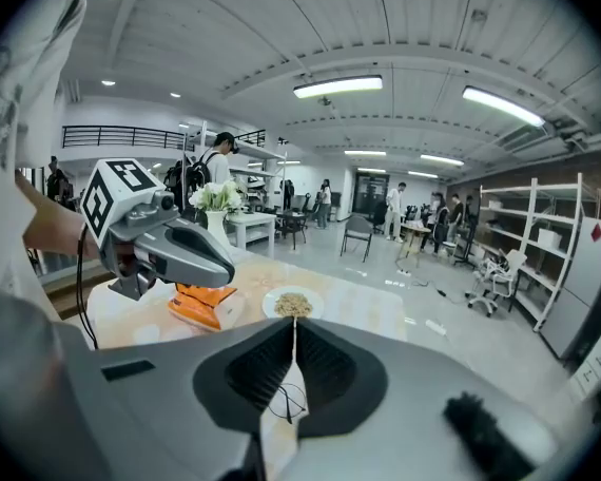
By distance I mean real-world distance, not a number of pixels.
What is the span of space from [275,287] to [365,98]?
327.7 centimetres

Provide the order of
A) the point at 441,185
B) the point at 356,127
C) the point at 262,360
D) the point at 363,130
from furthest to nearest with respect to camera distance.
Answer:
1. the point at 441,185
2. the point at 363,130
3. the point at 356,127
4. the point at 262,360

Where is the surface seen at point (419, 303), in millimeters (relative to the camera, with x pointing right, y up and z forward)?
(1429, -762, 1572)

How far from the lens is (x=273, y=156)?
10.108 feet

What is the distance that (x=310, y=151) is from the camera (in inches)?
189.73

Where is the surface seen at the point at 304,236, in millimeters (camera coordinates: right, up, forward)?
(89, 87, 3747)

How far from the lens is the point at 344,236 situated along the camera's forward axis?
2.855m

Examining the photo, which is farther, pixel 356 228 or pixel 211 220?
pixel 356 228

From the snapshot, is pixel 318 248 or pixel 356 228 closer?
pixel 356 228

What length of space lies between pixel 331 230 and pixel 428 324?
3.749 metres

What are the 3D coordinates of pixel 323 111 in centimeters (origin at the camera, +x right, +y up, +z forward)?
(47.0, 267.8, 270.4)

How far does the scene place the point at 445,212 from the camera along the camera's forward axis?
2.909 meters

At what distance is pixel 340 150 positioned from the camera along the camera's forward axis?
4.633m

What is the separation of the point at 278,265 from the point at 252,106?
3491 mm

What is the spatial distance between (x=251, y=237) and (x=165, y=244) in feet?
9.849

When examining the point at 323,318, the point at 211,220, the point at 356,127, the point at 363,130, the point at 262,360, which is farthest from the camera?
the point at 363,130

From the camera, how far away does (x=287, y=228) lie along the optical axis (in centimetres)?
341.5

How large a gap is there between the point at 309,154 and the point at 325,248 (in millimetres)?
3708

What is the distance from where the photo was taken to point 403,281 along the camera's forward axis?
6.807 ft

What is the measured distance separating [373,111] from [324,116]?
1.077 metres

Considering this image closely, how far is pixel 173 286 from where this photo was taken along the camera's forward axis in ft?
1.262

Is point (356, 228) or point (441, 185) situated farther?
point (441, 185)

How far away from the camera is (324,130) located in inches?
133.02
